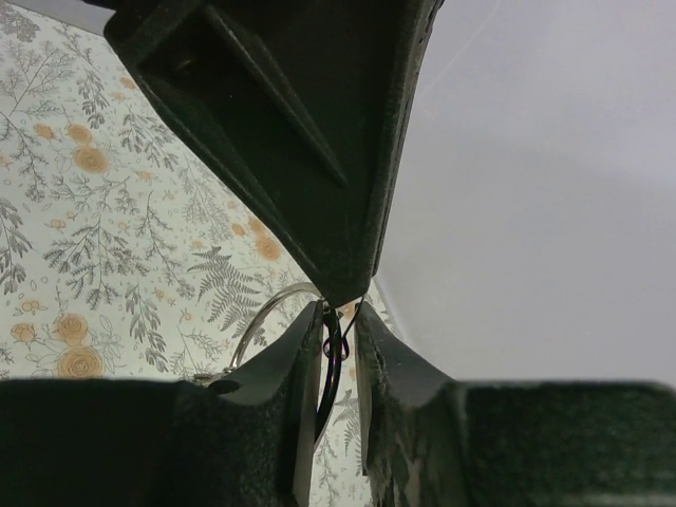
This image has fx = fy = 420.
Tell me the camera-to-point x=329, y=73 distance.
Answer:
90 mm
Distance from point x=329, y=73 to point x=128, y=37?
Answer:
42 mm
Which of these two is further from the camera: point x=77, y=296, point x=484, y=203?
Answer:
Point x=484, y=203
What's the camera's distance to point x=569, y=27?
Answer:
606 mm
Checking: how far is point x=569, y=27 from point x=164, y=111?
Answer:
708 mm
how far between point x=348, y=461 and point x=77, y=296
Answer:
389 mm
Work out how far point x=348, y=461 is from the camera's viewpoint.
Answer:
555 mm
